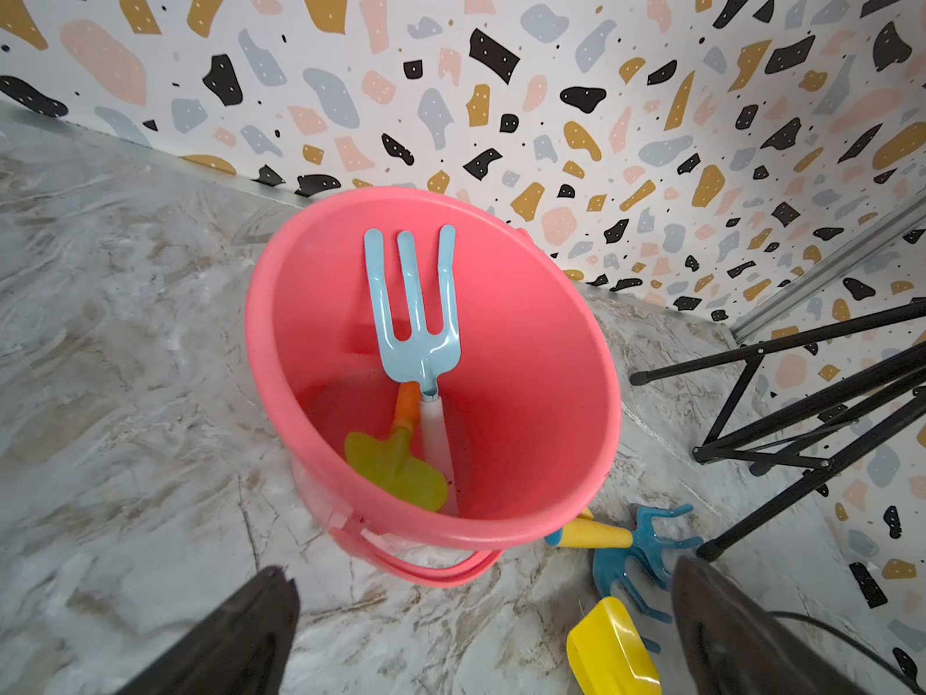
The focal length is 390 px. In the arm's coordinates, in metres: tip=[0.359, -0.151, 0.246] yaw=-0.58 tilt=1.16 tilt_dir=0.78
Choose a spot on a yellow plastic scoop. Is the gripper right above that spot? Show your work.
Yellow plastic scoop: pixel (385, 461)
Going straight down, the gripper lands at: (333, 643)
Error right in the picture ≈ 0.001 m
Error up in the picture ≈ 0.092 m
Picture right, in the arm's axes = (cos(yaw), sin(yaw)) = (cos(-0.58), sin(-0.58)) = (0.836, -0.548)
Picture up, in the arm's axes = (-sin(yaw), cos(yaw)) = (0.548, 0.836)
Move = error right × picture right + error up × picture up = 0.001 × (0.836, -0.548) + 0.092 × (0.548, 0.836) = (0.051, 0.076) m
New position = tip + move = (0.359, -0.151) + (0.051, 0.076) = (0.410, -0.075) m
Distance to move = √(0.051² + 0.076²) = 0.092 m
Lined up (within 0.02 m)? 0.092 ≥ 0.02, so no
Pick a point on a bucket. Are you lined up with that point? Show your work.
Bucket: pixel (528, 392)
Going straight down, the gripper lands at: (333, 643)
Error right in the picture ≈ 0.098 m
Error up in the picture ≈ 0.151 m
Picture right, in the arm's axes = (cos(yaw), sin(yaw)) = (cos(-0.58), sin(-0.58)) = (0.836, -0.548)
Picture up, in the arm's axes = (-sin(yaw), cos(yaw)) = (0.548, 0.836)
Move = error right × picture right + error up × picture up = 0.098 × (0.836, -0.548) + 0.151 × (0.548, 0.836) = (0.165, 0.073) m
New position = tip + move = (0.359, -0.151) + (0.165, 0.073) = (0.524, -0.078) m
Distance to move = √(0.165² + 0.073²) = 0.180 m
Lined up (within 0.02 m)? 0.180 ≥ 0.02, so no
